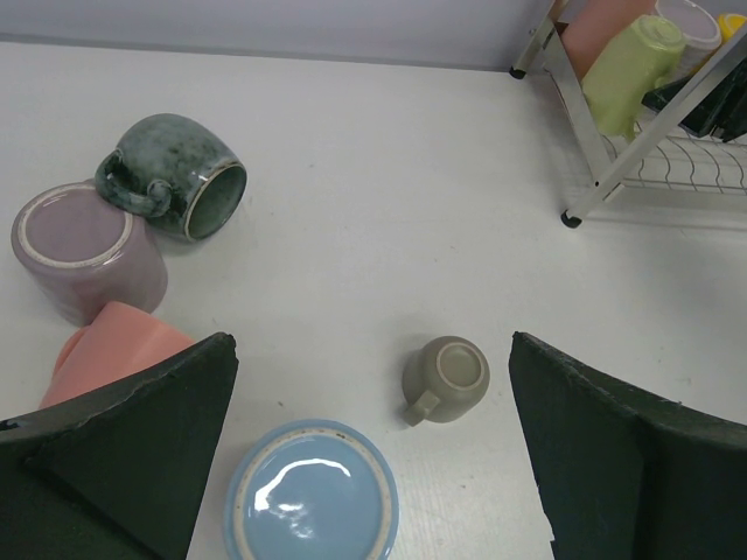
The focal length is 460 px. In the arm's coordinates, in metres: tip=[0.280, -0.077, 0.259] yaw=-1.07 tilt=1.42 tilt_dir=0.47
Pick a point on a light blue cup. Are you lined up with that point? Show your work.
Light blue cup: pixel (312, 492)
Where the gripper would land if it went straight down: (319, 441)
Gap right in the image ≈ -0.002 m
Gap up in the image ≈ -0.029 m
Image right, in the arm's axes = (cos(yaw), sin(yaw)) = (cos(-1.07), sin(-1.07)) = (0.480, -0.877)
Image up, in the arm's axes = (-sin(yaw), cos(yaw)) = (0.877, 0.480)
Move = gap right × image right + gap up × image up = -0.002 × (0.480, -0.877) + (-0.029) × (0.877, 0.480) = (-0.026, -0.012) m
New position = tip + move = (0.280, -0.077) + (-0.026, -0.012) = (0.254, -0.089) m
Distance to move = √((-0.026)² + (-0.012)²) = 0.029 m
Lined up (within 0.02 m)? 0.029 ≥ 0.02, so no
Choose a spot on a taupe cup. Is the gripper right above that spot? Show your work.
Taupe cup: pixel (447, 376)
Where the gripper would land if it went straight down: (319, 441)
Gap right in the image ≈ 0.098 m
Gap up in the image ≈ 0.061 m
Image right, in the arm's axes = (cos(yaw), sin(yaw)) = (cos(-1.07), sin(-1.07)) = (0.480, -0.877)
Image up, in the arm's axes = (-sin(yaw), cos(yaw)) = (0.877, 0.480)
Move = gap right × image right + gap up × image up = 0.098 × (0.480, -0.877) + 0.061 × (0.877, 0.480) = (0.101, -0.057) m
New position = tip + move = (0.280, -0.077) + (0.101, -0.057) = (0.381, -0.134) m
Distance to move = √(0.101² + (-0.057)²) = 0.116 m
Lined up (within 0.02 m)? 0.116 ≥ 0.02, so no
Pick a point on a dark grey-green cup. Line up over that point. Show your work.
Dark grey-green cup: pixel (169, 174)
Where the gripper would land if it went straight down: (319, 441)
Gap right in the image ≈ -0.130 m
Gap up in the image ≈ 0.186 m
Image right, in the arm's axes = (cos(yaw), sin(yaw)) = (cos(-1.07), sin(-1.07)) = (0.480, -0.877)
Image up, in the arm's axes = (-sin(yaw), cos(yaw)) = (0.877, 0.480)
Move = gap right × image right + gap up × image up = -0.130 × (0.480, -0.877) + 0.186 × (0.877, 0.480) = (0.101, 0.203) m
New position = tip + move = (0.280, -0.077) + (0.101, 0.203) = (0.381, 0.126) m
Distance to move = √(0.101² + 0.203²) = 0.227 m
Lined up before moving (within 0.02 m)? 0.227 ≥ 0.02, so no
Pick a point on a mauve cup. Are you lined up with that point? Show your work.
Mauve cup: pixel (91, 256)
Where the gripper would land if it went straight down: (319, 441)
Gap right in the image ≈ -0.163 m
Gap up in the image ≈ 0.110 m
Image right, in the arm's axes = (cos(yaw), sin(yaw)) = (cos(-1.07), sin(-1.07)) = (0.480, -0.877)
Image up, in the arm's axes = (-sin(yaw), cos(yaw)) = (0.877, 0.480)
Move = gap right × image right + gap up × image up = -0.163 × (0.480, -0.877) + 0.110 × (0.877, 0.480) = (0.018, 0.196) m
New position = tip + move = (0.280, -0.077) + (0.018, 0.196) = (0.298, 0.119) m
Distance to move = √(0.018² + 0.196²) = 0.197 m
Lined up (within 0.02 m)? 0.197 ≥ 0.02, so no
